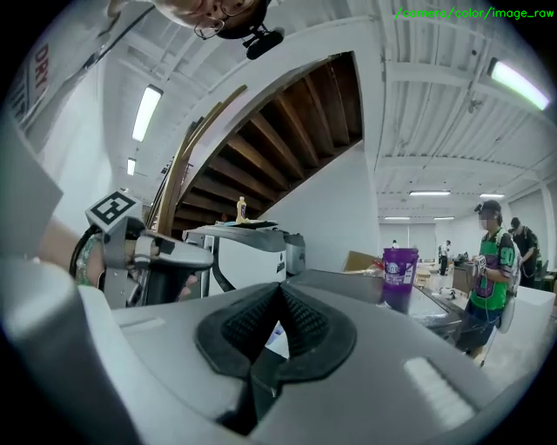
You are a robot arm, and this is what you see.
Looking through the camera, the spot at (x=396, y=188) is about 2.76 m away.
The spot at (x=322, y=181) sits 1.75 m from the camera.
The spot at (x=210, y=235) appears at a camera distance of 0.68 m.
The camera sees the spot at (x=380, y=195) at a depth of 3.30 m.
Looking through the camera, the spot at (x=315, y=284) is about 0.52 m away.
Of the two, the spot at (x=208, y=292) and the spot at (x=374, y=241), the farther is the spot at (x=374, y=241).
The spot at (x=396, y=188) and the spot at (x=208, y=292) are 4.24 m apart.
